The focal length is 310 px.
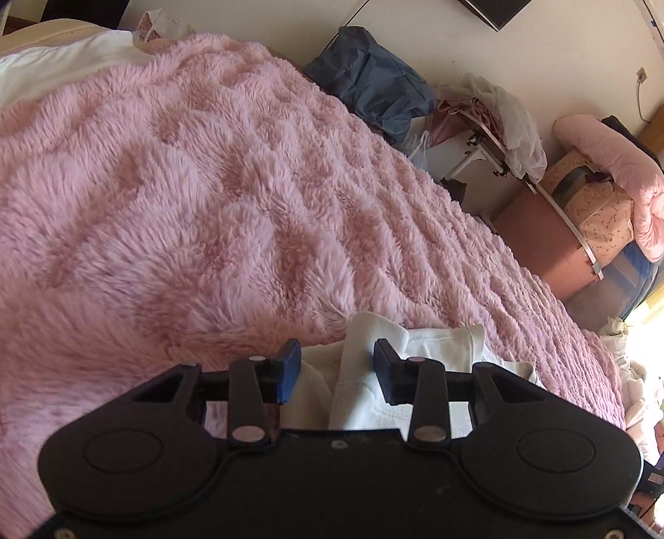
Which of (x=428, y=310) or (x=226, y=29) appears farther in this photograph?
(x=226, y=29)

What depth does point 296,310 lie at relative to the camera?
19.6 cm

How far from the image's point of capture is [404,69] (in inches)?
41.16

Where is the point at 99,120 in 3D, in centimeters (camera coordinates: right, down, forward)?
(-17.4, -10.8, 15.1)

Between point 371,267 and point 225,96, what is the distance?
0.226m

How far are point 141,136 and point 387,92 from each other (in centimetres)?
115.3

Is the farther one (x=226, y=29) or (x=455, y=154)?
(x=455, y=154)

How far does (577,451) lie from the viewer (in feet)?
0.149

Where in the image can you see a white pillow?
(54,62)

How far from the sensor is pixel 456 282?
0.364 m

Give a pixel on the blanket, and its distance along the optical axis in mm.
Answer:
(207, 207), 190 mm

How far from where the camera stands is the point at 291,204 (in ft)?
0.805

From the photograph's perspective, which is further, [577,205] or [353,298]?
[577,205]

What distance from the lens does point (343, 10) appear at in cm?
99.7

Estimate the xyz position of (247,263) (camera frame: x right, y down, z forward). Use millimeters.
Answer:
(-58, -5, 187)

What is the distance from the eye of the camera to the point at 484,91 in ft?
3.351

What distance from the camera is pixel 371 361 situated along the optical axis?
5.78 inches

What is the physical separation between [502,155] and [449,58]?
1.718ft

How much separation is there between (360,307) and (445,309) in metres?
0.136
